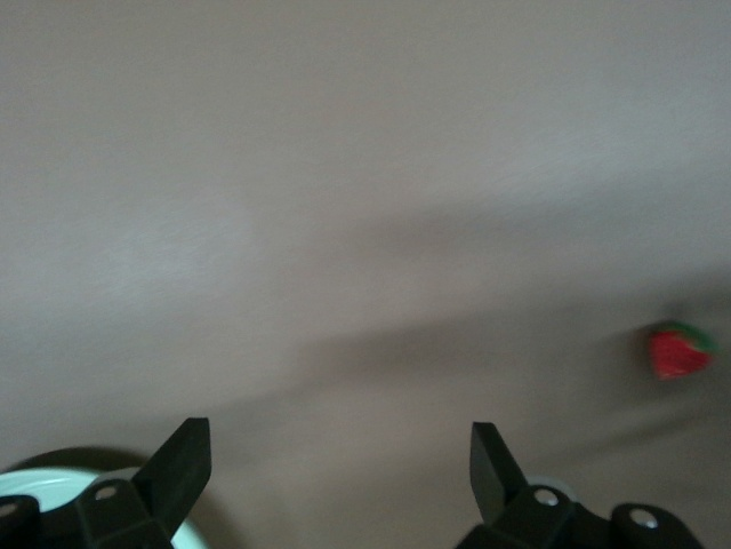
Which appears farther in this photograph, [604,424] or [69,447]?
[604,424]

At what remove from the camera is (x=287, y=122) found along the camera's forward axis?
0.259 metres

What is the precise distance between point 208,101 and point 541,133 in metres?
0.200

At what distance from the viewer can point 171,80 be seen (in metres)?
0.253

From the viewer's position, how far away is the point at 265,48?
0.837 ft

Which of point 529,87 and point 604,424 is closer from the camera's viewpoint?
point 529,87

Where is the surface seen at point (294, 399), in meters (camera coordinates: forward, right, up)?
(0.274, -0.046, -0.074)

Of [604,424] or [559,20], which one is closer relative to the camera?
[559,20]

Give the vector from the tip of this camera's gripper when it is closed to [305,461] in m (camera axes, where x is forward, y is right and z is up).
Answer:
(0.113, -0.030, -0.052)

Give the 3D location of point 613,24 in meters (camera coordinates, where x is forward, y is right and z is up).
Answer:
(0.268, 0.149, 0.155)

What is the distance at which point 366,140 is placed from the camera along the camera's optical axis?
263 millimetres

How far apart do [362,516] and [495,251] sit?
18.9 centimetres

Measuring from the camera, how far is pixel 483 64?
264mm

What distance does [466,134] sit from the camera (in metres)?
0.267

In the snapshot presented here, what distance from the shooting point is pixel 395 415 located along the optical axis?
0.279 meters

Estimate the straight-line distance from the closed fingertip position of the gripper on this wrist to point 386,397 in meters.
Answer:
0.116

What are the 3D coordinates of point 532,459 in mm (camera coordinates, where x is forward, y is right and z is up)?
(288, 107, -117)

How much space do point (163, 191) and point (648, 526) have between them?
0.265m

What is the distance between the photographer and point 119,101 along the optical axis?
0.252 meters

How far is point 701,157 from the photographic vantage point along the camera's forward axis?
278mm

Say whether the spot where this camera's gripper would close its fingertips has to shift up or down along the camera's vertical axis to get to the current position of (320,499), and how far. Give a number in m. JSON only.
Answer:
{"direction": "down", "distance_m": 0.077}

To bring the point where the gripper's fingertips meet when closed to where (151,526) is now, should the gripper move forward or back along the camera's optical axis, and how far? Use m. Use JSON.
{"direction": "back", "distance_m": 0.078}

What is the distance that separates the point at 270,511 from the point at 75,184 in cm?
23.0

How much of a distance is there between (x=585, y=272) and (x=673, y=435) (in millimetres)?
128
